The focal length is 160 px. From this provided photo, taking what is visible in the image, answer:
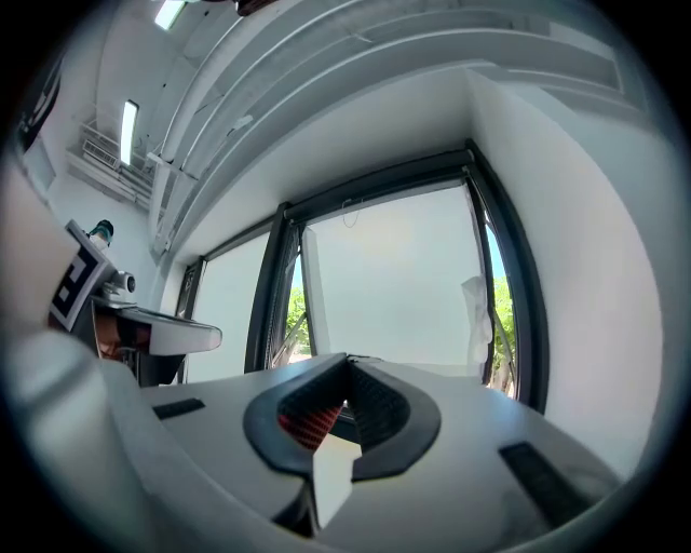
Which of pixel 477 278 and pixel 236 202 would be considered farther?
pixel 236 202

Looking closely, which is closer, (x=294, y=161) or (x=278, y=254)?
(x=294, y=161)

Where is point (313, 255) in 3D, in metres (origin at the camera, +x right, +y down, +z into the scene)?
(-0.167, -0.089, 0.830)

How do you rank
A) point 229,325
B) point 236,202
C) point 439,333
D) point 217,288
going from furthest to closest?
point 217,288
point 229,325
point 236,202
point 439,333

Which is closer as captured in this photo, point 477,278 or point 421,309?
point 477,278

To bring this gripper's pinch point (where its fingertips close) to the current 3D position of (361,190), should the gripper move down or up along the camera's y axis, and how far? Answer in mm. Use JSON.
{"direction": "up", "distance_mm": 368}

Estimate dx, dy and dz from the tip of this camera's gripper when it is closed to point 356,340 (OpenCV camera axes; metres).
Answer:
(0.056, 0.258, 0.601)

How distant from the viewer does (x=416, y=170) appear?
48.7 centimetres

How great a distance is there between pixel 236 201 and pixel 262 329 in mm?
732

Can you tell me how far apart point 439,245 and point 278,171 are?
0.748m

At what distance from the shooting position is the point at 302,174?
648mm

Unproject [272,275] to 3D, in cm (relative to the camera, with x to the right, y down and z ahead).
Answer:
(-32.8, 1.5, 69.1)

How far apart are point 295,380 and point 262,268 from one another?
0.737 metres

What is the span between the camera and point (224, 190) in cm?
72.7

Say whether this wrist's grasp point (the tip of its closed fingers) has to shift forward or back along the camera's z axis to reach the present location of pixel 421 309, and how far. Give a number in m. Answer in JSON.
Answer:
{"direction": "forward", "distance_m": 0.481}

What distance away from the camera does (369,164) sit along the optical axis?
591 millimetres

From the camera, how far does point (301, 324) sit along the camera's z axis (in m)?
0.796

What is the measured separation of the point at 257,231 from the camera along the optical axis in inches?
40.51

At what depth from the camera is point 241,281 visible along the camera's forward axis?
3.651 feet

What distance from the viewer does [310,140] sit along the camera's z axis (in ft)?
1.632

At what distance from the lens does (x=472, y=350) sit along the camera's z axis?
48.4 centimetres

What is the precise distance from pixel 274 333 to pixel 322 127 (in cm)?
81.3

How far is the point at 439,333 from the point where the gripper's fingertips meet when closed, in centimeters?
59.8

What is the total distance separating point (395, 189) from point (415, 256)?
264 mm

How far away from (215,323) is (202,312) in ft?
1.586

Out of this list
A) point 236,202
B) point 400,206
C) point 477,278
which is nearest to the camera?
point 477,278

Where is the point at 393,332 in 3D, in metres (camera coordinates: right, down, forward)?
(0.196, 0.245, 0.633)
